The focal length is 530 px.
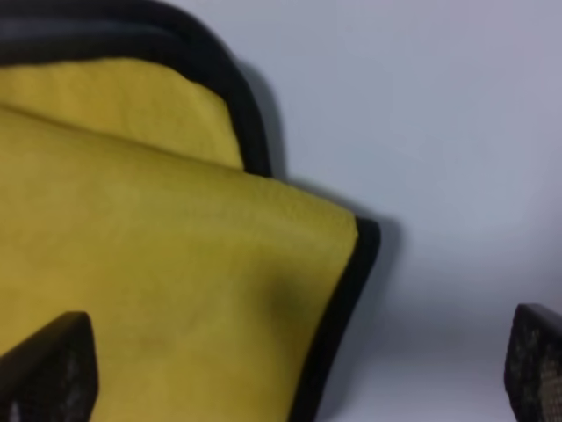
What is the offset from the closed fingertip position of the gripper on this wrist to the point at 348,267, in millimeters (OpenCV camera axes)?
(19, -12, 54)

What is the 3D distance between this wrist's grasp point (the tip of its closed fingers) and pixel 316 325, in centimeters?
5.8

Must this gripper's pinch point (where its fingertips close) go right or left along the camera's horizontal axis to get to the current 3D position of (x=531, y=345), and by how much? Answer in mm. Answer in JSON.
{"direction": "right", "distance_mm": 51}

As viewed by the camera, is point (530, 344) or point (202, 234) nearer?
point (530, 344)

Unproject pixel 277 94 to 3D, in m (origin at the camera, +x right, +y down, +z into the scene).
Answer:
(-0.002, -0.041, 0.187)

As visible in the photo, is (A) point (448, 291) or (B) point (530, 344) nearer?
(B) point (530, 344)

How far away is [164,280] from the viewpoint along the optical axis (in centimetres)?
17.5

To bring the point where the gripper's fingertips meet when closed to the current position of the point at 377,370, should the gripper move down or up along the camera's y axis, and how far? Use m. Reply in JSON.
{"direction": "down", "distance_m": 0.030}

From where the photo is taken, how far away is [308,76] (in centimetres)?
18.8

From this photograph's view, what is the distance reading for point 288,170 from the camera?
190 mm

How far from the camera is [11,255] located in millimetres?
176

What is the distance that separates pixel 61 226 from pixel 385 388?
0.129m

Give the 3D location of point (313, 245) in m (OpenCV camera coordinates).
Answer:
(0.010, 0.011, 0.173)

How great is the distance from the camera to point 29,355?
10.0 cm

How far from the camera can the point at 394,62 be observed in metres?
0.190

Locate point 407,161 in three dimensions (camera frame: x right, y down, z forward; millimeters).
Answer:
(45, -18, 193)

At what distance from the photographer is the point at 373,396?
203mm

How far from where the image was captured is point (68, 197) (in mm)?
172

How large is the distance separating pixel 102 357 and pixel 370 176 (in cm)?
11.0

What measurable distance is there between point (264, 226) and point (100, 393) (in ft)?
0.254

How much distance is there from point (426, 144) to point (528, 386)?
96 millimetres

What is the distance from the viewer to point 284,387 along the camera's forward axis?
0.178 metres

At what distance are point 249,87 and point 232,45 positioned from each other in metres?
0.017

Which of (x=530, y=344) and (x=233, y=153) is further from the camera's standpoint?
(x=233, y=153)

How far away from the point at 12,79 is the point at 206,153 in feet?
0.218
